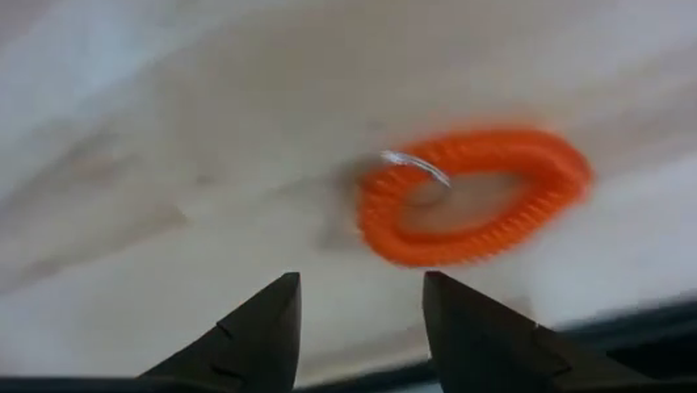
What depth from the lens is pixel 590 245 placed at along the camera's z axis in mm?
140

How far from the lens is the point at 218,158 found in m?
0.117

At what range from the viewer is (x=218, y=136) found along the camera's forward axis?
4.45 inches

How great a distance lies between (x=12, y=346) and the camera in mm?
172

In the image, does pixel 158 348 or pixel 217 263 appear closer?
pixel 217 263

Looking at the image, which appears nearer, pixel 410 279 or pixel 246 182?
pixel 246 182

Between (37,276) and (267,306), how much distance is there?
0.116m

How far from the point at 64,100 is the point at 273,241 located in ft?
0.229

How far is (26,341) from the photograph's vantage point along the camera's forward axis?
0.554ft

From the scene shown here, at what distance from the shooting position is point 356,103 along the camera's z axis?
0.109 m

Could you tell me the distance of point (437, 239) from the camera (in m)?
0.131

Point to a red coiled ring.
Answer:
[474,196]

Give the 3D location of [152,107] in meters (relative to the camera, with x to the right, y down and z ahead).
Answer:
(-0.050, -0.023, 0.107)

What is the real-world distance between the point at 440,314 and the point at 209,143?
7.4cm

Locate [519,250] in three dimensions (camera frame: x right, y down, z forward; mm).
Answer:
(56, 18, 141)

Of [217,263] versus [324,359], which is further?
[324,359]

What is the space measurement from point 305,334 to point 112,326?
7.8cm

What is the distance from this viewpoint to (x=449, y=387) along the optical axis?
0.090 meters
